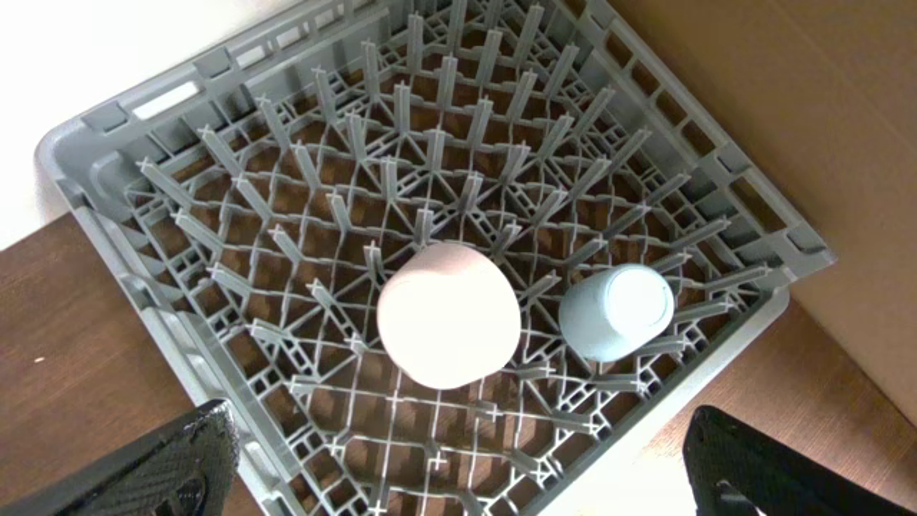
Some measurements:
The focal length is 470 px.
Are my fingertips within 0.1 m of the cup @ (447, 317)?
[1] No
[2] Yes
1
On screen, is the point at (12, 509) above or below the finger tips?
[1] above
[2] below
2
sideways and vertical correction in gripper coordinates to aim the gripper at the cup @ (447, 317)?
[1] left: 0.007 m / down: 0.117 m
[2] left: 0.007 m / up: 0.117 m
1
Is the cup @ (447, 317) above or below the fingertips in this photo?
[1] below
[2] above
2
